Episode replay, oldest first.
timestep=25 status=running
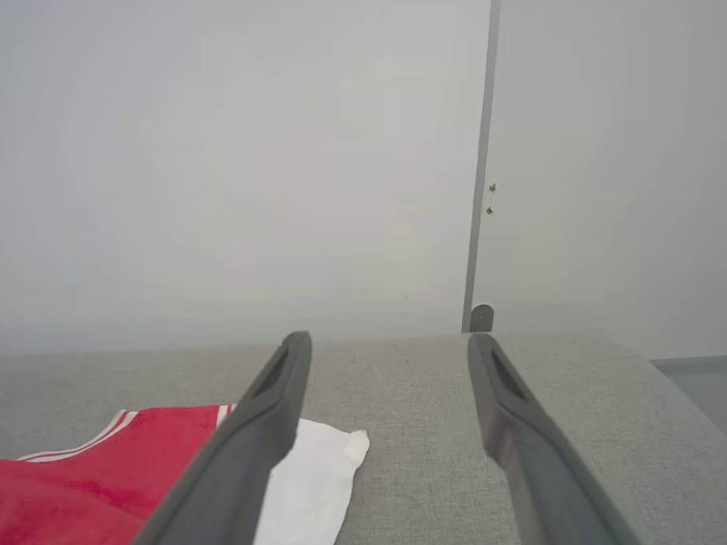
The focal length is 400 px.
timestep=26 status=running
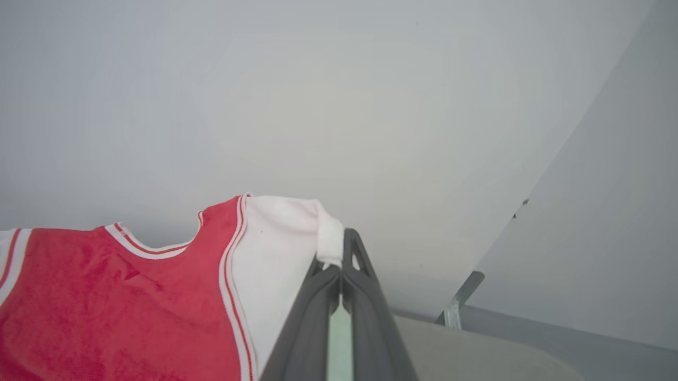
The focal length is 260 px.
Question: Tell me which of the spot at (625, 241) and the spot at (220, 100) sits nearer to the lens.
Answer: The spot at (220, 100), I think.

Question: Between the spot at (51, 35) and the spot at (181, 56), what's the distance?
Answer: I'd say 0.192 m.

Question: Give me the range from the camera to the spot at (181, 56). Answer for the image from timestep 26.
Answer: It's 0.331 m away.

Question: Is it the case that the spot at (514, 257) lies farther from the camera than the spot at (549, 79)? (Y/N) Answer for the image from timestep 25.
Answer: Y

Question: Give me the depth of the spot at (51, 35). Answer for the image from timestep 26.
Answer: Looks like 0.332 m.

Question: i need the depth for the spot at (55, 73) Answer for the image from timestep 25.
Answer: It's about 0.478 m away.

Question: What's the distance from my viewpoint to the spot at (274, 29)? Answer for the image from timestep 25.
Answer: 0.472 m, roughly.

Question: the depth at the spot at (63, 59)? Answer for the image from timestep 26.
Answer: 0.353 m, roughly.

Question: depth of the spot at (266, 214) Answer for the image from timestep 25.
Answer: Looks like 0.580 m.

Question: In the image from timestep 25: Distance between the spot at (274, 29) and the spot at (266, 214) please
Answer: Approximately 0.231 m.

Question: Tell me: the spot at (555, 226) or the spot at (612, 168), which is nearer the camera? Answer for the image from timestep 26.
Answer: It's the spot at (612, 168).

